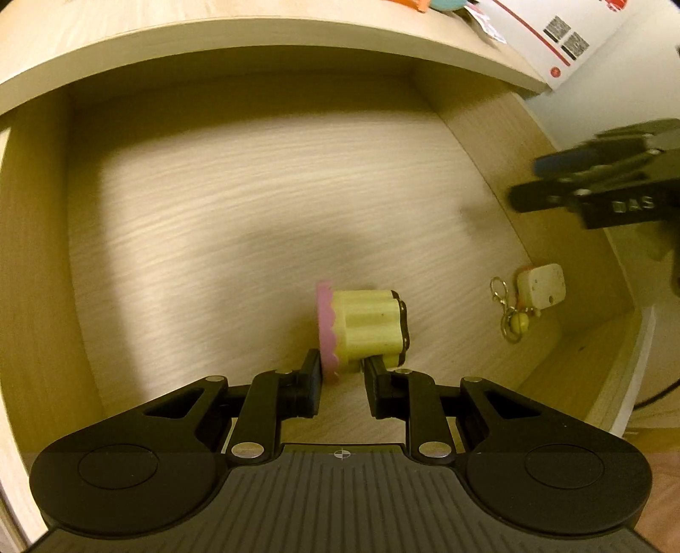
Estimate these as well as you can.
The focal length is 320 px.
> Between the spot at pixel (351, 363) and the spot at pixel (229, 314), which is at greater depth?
the spot at pixel (229, 314)
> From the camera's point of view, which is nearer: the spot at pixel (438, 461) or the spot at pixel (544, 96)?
the spot at pixel (438, 461)
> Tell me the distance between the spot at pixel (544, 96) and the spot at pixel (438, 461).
roughly 13.4 inches
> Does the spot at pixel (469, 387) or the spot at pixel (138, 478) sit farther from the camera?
the spot at pixel (469, 387)
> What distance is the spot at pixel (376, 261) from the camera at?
roughly 8.2 inches
